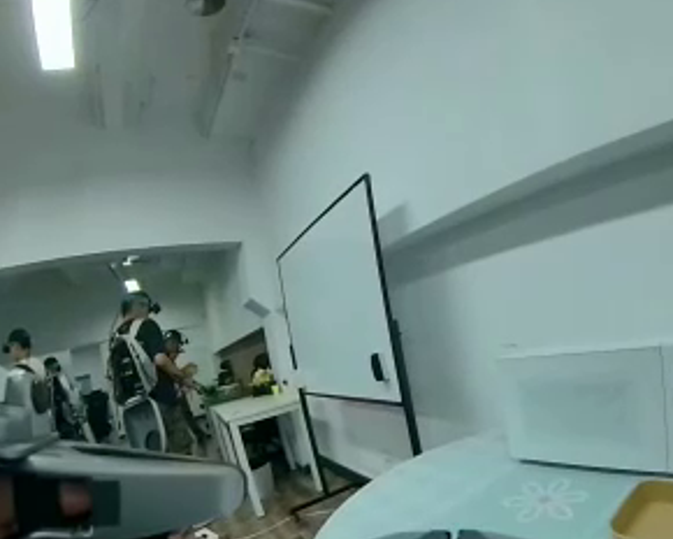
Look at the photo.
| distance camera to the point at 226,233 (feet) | 10 |
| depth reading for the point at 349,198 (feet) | 5 |
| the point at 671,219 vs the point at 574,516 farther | point at 671,219 |
